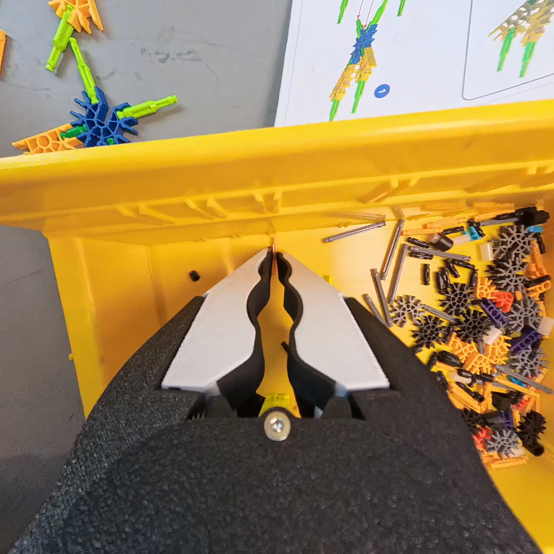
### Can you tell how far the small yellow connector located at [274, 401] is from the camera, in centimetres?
About 16.5 cm.

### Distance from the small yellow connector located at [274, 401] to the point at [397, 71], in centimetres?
About 20.3 cm.

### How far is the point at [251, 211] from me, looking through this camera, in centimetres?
About 10.4 cm.

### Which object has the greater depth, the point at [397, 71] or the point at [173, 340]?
The point at [397, 71].

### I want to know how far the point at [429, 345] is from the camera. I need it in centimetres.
About 15.7 cm.

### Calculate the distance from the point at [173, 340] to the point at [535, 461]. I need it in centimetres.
About 26.0 cm.

